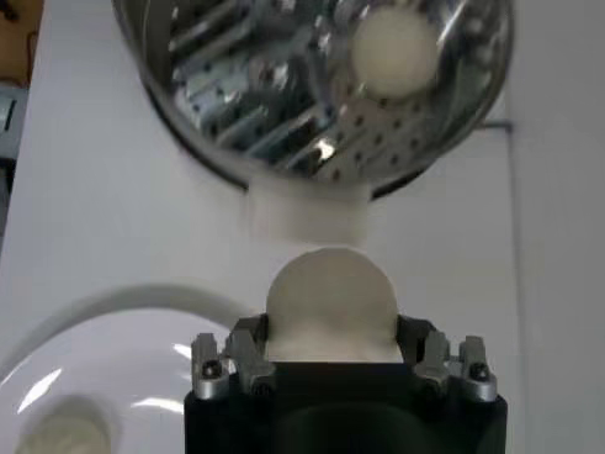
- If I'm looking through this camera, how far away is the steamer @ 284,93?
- around 346 millimetres
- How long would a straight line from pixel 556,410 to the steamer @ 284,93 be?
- around 440 millimetres
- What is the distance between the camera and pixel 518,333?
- around 488 millimetres
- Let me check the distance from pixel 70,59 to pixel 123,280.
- around 266 millimetres
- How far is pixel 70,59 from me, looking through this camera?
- around 474 millimetres
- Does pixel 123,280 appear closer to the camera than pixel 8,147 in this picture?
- yep
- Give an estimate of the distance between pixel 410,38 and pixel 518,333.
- around 376 millimetres
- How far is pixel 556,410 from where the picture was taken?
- around 432 millimetres
